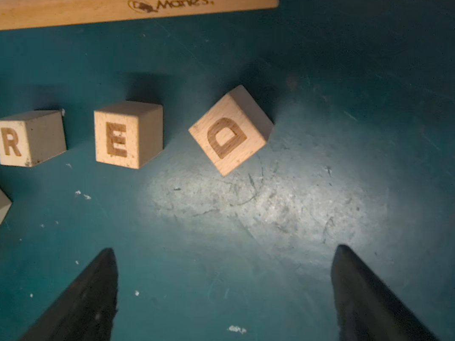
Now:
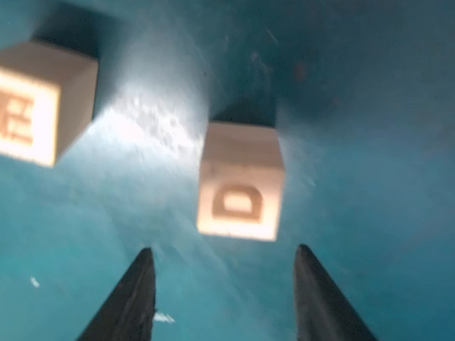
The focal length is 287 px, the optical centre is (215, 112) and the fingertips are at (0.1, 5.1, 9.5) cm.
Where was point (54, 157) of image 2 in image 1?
[139, 163]
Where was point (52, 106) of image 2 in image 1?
[135, 128]
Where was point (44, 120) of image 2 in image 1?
[131, 138]
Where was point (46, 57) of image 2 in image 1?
[132, 105]
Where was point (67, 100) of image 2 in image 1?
[143, 126]
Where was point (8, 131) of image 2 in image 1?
[114, 148]
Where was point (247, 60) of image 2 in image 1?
[253, 82]
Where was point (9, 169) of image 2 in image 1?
[117, 193]
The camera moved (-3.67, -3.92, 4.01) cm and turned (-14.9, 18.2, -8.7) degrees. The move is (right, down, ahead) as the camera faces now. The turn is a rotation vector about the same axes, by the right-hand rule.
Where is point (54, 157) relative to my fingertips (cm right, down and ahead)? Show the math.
In image 1: (139, 163)
Lens distortion: small
With the camera's turn undone = (139, 163) rotated by (14.9, -18.2, 8.7) degrees = (27, 68)
Parallax in y = 68 - 157 = -89 px
Pixels from centre = 68 - 112 = -44 px
Depth = (focal length * move down - pixels from centre * move ahead) / parallax = (287 * (-3.92) - (-44) * 4.01) / (-89) = (-1125.04 - (-176.44)) / (-89) = -948.6 / (-89) = 10.7 cm
Right of the camera = (x - centre x) * depth / focal length = (54 - 215) * 10.7 / 287 = -6.0 cm
Down from the camera = (y - centre y) * depth / focal length = (157 - 112) * 10.7 / 287 = 1.7 cm
Offset = (right, down, depth) - fingertips = (-6.0, 1.7, 10.7) - (0.1, 5.1, 9.5) = (-6.1, -3.4, 1.2) cm
Would closing now pinch that exact spot? no
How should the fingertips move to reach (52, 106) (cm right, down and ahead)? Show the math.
In image 1: (135, 128)
Lens distortion: small
With the camera's turn undone = (135, 128) rotated by (14.9, -18.2, 8.7) degrees = (23, 26)
Parallax in y = 26 - 106 = -80 px
Pixels from centre = 26 - 112 = -86 px
Depth = (focal length * move down - pixels from centre * move ahead) / parallax = (287 * (-3.92) - (-86) * 4.01) / (-80) = (-1125.04 - (-344.86)) / (-80) = -780.18 / (-80) = 9.8 cm
Right of the camera = (x - centre x) * depth / focal length = (52 - 215) * 9.8 / 287 = -5.6 cm
Down from the camera = (y - centre y) * depth / focal length = (106 - 112) * 9.8 / 287 = -0.2 cm
Offset = (right, down, depth) - fingertips = (-5.6, -0.2, 9.8) - (0.1, 5.1, 9.5) = (-5.7, -5.3, 0.3) cm
Would closing now pinch that exact spot? no
